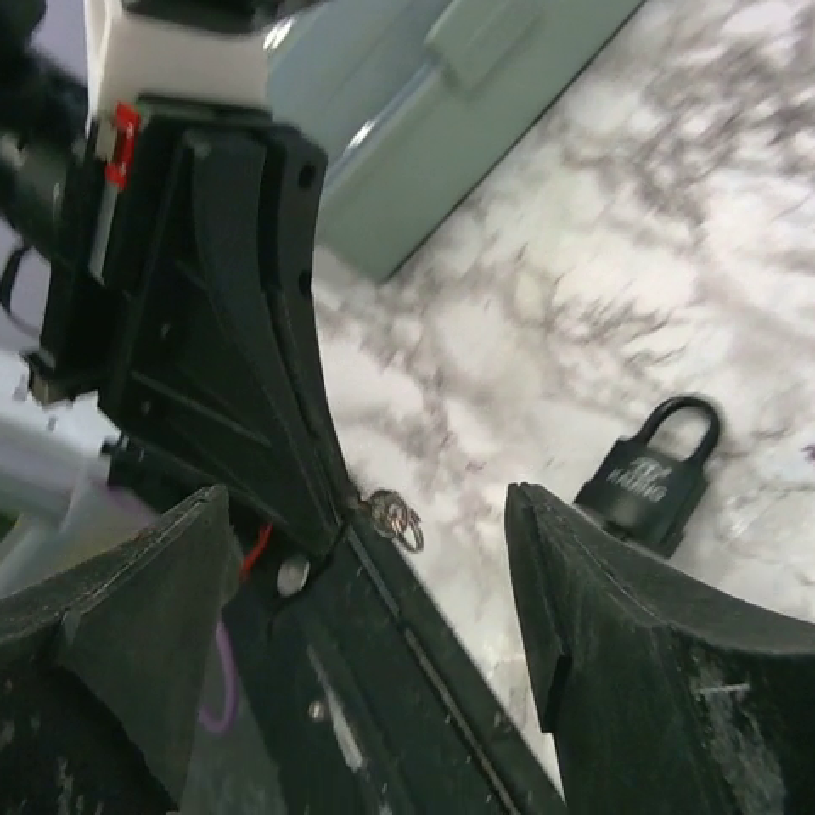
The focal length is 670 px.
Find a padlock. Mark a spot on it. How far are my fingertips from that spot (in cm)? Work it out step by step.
Where the fingertips would meet: at (371, 499), depth ≈ 14.9 cm
Padlock: at (642, 493), depth ≈ 34.3 cm
Ahead = object depth - fingertip depth = 34.3 - 14.9 = 19.4 cm
Right of the fingertips ≈ 13.2 cm
Down from the fingertips ≈ 2.2 cm
Straight-line distance = √(ahead² + right² + down²) = √(19.4² + 13.2² + 2.2²) = 23.6 cm
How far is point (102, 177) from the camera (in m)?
0.17
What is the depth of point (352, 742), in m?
0.41
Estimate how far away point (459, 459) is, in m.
0.46
